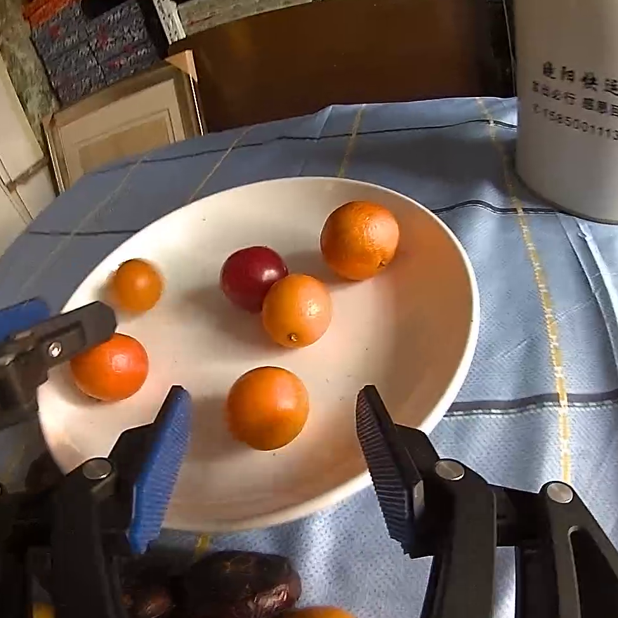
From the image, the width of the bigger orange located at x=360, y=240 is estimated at 4.8 centimetres.
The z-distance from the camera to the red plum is 21.7 centimetres.
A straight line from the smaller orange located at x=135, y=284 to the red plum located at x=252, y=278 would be 8.4 centimetres long.
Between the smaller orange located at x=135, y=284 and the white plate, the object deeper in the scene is the smaller orange.
